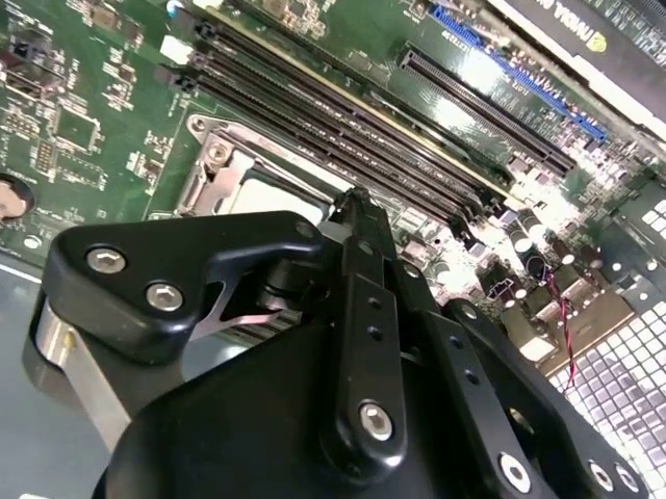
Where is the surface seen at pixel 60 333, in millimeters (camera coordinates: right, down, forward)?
(-50, 16, 75)

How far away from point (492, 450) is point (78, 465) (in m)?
0.321

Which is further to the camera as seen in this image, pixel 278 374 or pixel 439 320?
pixel 439 320

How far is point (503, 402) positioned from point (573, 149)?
0.440ft

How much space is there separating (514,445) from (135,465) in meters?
0.061

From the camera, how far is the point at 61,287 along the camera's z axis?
70mm

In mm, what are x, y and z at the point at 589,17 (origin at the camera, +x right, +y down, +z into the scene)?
(58, -52, 92)

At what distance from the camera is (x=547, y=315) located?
22.0 cm

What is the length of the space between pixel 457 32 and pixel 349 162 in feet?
0.215

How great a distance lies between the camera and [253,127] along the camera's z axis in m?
0.177

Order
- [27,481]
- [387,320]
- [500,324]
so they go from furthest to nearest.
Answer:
[27,481] → [500,324] → [387,320]

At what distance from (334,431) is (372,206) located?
0.102 meters

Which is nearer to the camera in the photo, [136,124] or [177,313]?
[177,313]

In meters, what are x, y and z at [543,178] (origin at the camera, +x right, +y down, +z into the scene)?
(0.099, -0.032, 0.191)

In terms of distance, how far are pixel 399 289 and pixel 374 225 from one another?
0.033 metres

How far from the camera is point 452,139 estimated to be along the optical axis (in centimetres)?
17.9

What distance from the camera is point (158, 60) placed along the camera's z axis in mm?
162

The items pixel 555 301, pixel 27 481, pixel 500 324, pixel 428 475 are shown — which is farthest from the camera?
pixel 27 481

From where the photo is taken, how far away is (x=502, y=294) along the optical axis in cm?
22.5

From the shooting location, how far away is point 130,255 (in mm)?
78

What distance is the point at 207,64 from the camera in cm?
15.7

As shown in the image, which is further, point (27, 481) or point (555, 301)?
point (27, 481)

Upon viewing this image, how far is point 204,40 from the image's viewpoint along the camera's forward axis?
0.475 feet
